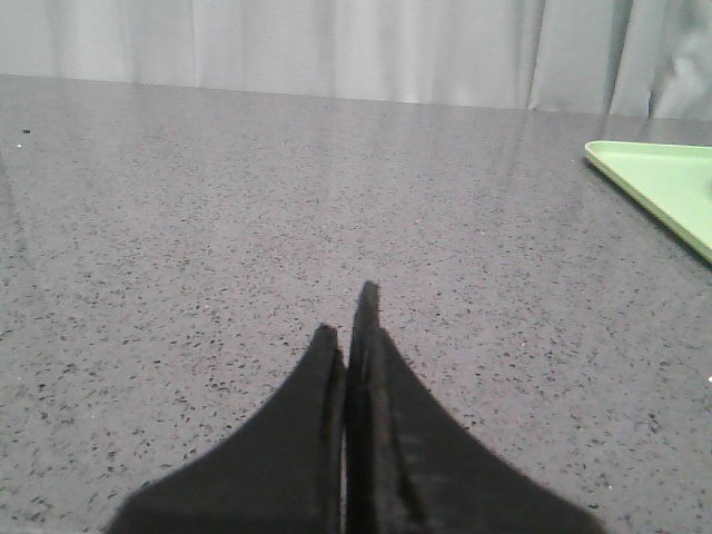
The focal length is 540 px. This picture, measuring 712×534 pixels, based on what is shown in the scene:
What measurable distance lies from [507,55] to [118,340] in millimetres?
627

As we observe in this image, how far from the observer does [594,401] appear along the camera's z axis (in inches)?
8.81

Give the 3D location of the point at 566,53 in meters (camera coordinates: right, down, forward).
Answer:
(0.269, -0.241, 0.704)

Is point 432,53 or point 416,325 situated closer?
point 416,325

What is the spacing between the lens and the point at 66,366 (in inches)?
8.82

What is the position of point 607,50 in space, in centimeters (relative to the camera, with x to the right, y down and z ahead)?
(32.1, -24.5, 70.4)

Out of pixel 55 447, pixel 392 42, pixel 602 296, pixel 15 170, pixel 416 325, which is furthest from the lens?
pixel 392 42

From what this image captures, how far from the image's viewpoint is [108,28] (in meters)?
0.70

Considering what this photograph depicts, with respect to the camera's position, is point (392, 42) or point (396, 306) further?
point (392, 42)

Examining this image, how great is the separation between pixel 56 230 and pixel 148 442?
0.19 meters

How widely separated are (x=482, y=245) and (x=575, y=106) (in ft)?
1.57

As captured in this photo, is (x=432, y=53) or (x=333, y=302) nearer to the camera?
(x=333, y=302)

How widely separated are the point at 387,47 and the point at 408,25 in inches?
1.47

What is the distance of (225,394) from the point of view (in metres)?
0.21

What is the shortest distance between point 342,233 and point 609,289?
0.528ft

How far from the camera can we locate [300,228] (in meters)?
0.35

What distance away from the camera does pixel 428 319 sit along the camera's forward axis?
0.27 metres

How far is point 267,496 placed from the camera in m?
0.06

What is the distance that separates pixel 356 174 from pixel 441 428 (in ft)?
1.28

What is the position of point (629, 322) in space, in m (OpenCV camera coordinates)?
(0.138, 0.040, 0.279)

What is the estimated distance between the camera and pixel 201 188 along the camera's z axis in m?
0.41

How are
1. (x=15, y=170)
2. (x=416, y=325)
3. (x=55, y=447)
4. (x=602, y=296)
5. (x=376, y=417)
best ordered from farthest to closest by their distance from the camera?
(x=15, y=170)
(x=602, y=296)
(x=416, y=325)
(x=55, y=447)
(x=376, y=417)

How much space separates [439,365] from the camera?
238 millimetres
